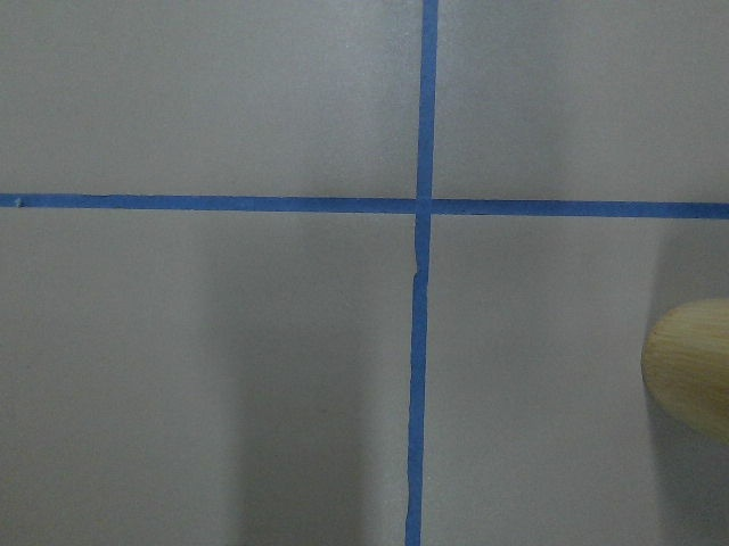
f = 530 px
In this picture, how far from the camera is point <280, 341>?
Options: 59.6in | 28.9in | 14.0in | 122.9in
14.0in
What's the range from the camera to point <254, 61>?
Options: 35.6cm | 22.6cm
35.6cm
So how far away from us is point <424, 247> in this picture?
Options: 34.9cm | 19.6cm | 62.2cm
34.9cm
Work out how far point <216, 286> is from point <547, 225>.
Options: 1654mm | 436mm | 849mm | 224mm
224mm
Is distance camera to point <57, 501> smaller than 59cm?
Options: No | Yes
Yes
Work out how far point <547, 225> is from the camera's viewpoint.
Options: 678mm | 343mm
343mm
